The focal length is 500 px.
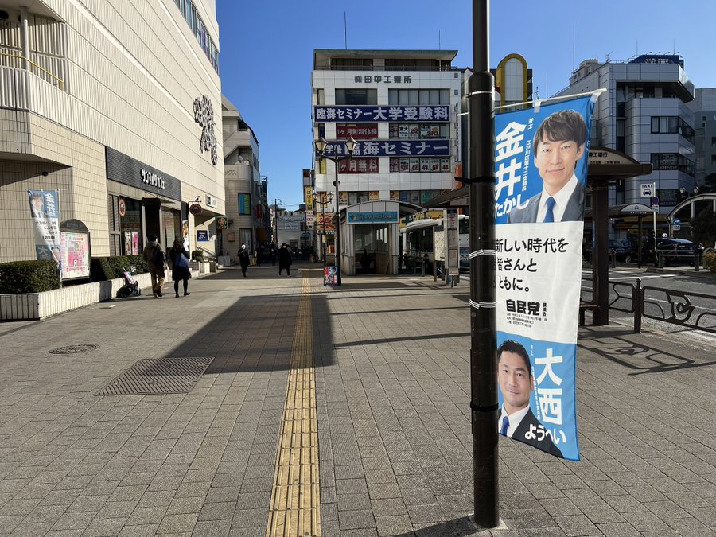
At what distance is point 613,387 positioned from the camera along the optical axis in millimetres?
5371

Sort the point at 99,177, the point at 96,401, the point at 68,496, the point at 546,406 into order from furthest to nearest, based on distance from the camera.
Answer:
the point at 99,177 > the point at 96,401 > the point at 68,496 > the point at 546,406

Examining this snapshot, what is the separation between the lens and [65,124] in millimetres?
13844

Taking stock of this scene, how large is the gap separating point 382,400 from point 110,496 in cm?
261

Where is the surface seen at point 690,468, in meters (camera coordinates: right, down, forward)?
(2.31, 1.39, 3.48)

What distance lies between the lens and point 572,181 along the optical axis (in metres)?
2.45

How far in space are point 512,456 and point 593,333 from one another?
5.31m

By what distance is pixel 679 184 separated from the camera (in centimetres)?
5191

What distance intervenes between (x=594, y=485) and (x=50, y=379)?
19.2 ft

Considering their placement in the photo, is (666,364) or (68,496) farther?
(666,364)

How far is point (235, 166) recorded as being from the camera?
5366cm

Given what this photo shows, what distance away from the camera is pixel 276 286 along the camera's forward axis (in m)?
18.9

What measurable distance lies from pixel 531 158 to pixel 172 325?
884 cm

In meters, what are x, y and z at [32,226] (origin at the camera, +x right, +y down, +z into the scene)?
(-8.39, -1.09, 12.91)

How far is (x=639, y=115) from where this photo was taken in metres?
49.9

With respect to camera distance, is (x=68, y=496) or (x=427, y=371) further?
(x=427, y=371)

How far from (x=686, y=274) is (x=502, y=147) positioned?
21.5 meters

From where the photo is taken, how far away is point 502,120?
9.01ft

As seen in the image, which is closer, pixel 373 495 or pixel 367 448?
pixel 373 495

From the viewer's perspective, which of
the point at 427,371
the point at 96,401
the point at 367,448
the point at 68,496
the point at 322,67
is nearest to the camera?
the point at 68,496

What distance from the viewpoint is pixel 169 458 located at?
12.4 ft

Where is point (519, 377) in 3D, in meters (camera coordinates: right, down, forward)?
(0.90, 0.60, 2.78)

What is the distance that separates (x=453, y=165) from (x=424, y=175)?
286 cm
